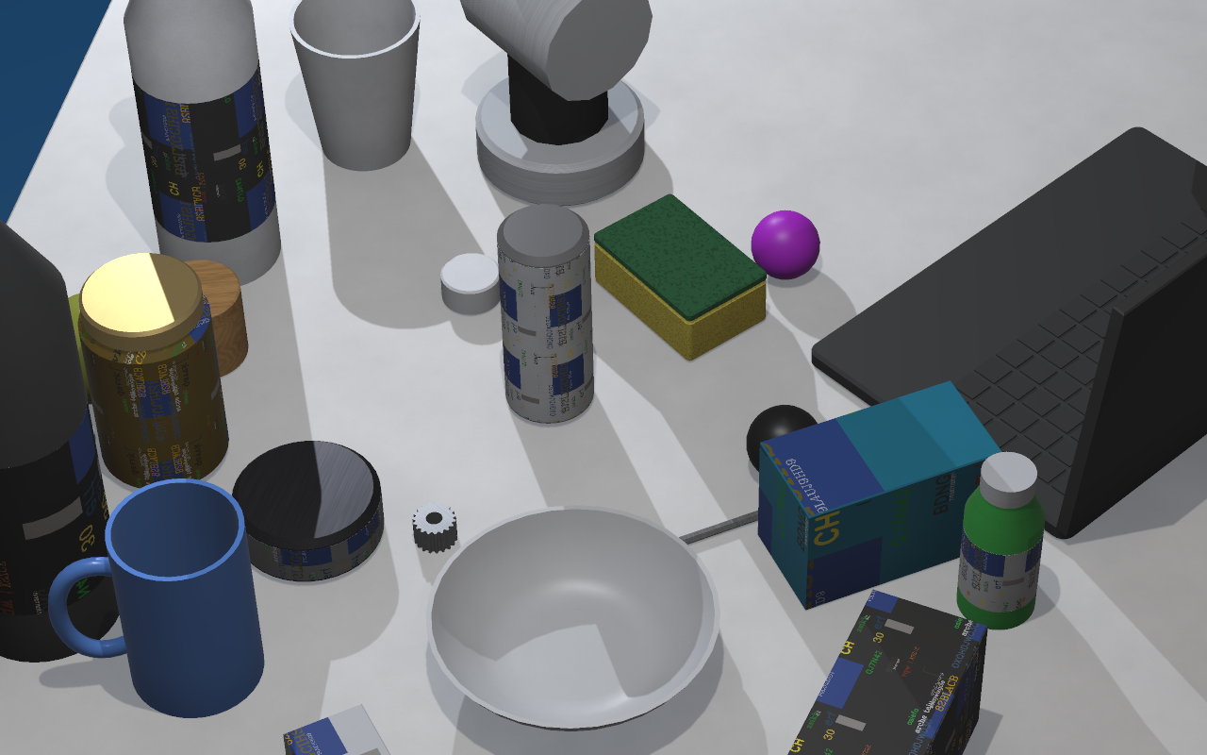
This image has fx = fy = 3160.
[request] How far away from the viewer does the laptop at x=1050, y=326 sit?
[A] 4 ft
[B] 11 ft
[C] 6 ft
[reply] [C] 6 ft
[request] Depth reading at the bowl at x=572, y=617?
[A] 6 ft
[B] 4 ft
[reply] [A] 6 ft
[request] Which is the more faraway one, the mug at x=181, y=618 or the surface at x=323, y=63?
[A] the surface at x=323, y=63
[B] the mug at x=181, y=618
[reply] [A] the surface at x=323, y=63
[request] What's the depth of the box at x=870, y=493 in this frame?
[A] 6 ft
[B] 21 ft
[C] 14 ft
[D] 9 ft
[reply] [A] 6 ft
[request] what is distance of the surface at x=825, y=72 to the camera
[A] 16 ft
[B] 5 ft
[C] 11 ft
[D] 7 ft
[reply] [D] 7 ft
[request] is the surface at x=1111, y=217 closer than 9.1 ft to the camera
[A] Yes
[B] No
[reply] [A] Yes
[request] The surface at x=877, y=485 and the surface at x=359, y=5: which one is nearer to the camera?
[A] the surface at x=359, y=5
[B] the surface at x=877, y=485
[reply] [B] the surface at x=877, y=485
